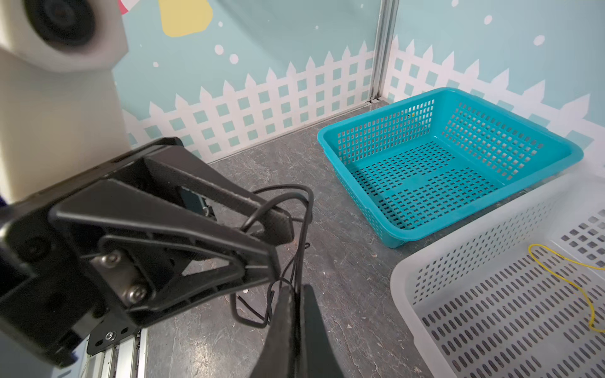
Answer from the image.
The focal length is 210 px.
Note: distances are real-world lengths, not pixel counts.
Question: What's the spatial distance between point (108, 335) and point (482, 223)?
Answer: 21.4 inches

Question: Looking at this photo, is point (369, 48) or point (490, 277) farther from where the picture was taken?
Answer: point (369, 48)

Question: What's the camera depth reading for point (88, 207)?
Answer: 3.2 inches

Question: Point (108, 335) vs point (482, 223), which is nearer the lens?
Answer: point (482, 223)

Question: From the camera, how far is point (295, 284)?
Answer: 3.3 inches

